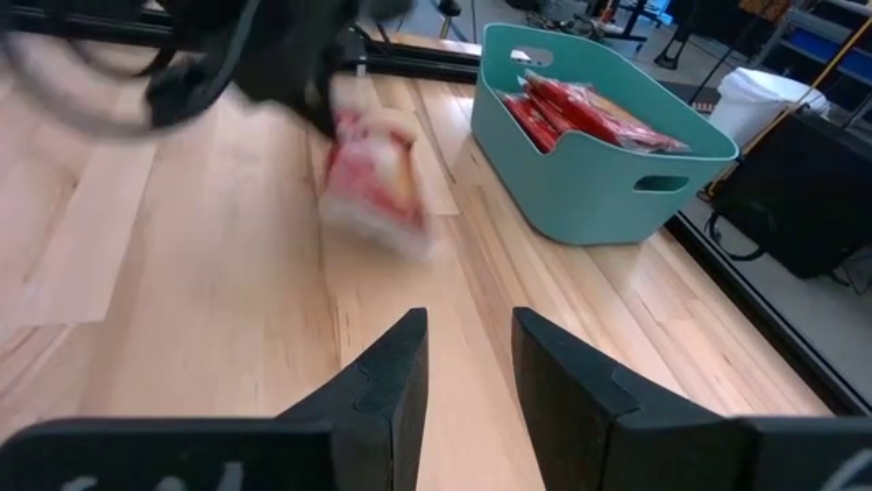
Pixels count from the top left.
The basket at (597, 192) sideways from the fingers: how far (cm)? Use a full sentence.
To line the gripper up with the basket at (597, 192), it needs to move 13.0cm to the right.
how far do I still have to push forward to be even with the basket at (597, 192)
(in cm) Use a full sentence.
In the pointing direction, the distance still to close between the jaws and the basket at (597, 192) is 27.8cm.
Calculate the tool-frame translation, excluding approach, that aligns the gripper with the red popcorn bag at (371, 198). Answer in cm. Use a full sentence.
The alignment correction needed for the red popcorn bag at (371, 198) in the gripper's own frame is 5.5cm to the left and 2.2cm down.
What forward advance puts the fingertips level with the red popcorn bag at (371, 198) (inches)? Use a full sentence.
In the pointing direction, the distance still to close between the jaws and the red popcorn bag at (371, 198) is 8.3in.
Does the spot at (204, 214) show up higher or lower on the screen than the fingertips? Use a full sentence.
In the photo, the spot at (204, 214) appears higher than the fingertips.
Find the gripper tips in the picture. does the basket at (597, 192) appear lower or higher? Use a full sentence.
The basket at (597, 192) is higher in the picture.
